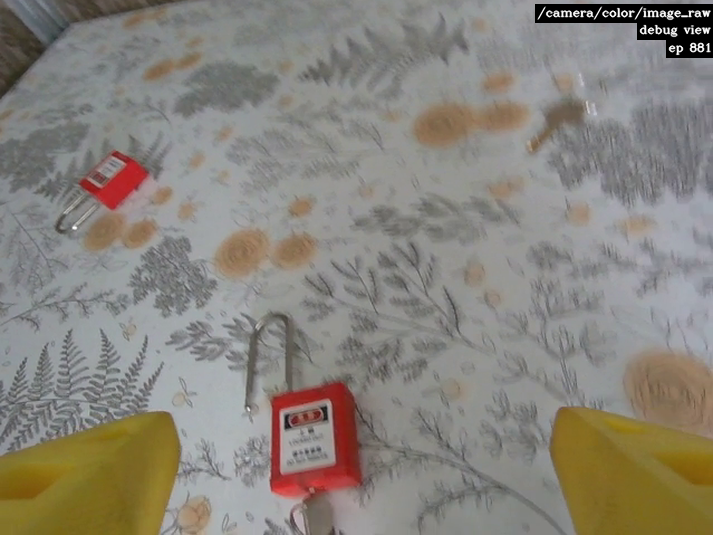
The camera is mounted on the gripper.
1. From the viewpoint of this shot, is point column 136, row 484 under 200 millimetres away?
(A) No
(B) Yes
B
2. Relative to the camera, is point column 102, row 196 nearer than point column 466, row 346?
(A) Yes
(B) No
B
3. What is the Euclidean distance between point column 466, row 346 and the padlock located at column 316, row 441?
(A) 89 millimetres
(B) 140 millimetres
A
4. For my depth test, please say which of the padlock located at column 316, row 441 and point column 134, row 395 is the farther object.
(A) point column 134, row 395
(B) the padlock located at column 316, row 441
A
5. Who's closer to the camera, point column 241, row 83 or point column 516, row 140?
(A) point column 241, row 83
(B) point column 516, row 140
B
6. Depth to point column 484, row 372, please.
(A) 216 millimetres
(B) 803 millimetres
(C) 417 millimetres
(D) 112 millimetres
A
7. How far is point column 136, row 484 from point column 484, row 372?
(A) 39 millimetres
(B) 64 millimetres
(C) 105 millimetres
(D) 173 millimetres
D
